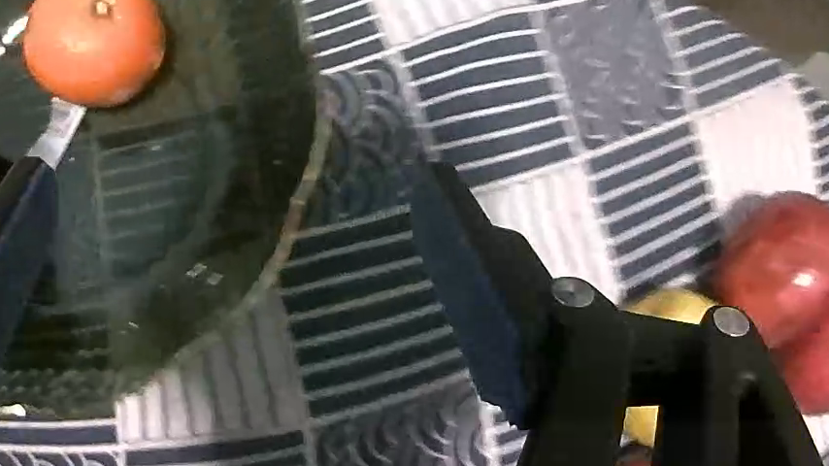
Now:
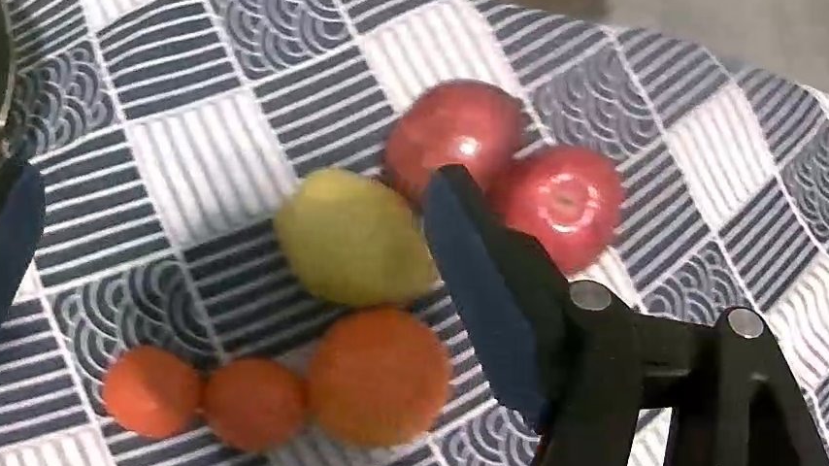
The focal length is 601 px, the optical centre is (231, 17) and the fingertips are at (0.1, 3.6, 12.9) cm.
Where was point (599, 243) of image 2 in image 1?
out of view
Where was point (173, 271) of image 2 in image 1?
[468, 395]
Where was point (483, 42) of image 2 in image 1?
[800, 141]
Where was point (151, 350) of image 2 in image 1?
out of view
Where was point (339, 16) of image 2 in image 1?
[678, 82]
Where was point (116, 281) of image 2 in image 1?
[401, 409]
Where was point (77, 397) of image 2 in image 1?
out of view
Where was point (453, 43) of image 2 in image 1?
[776, 137]
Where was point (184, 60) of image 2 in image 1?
[513, 114]
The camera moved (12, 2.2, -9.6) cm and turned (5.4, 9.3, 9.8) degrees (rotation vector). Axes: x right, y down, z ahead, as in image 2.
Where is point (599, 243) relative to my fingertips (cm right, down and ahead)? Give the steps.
Match in image 1: out of view, so can't triangulate
Depth by eye ≈ 23.7 cm
Right of the camera ≈ 17.9 cm
Down from the camera ≈ 11.0 cm
Offset = (right, down, depth) - fingertips = (17.9, 11.0, 23.7) - (0.1, 3.6, 12.9) = (17.8, 7.4, 10.8) cm
Would the fingertips close on that exact spot? no
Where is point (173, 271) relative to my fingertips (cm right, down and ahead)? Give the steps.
Match in image 1: (468, 395)
Lens distortion: too large to triangulate
Depth by eye ≈ 28.7 cm
Right of the camera ≈ -3.0 cm
Down from the camera ≈ 13.0 cm
Offset = (right, down, depth) - fingertips = (-3.0, 13.0, 28.7) - (0.1, 3.6, 12.9) = (-3.1, 9.4, 15.8) cm
Would the fingertips close on that exact spot? no
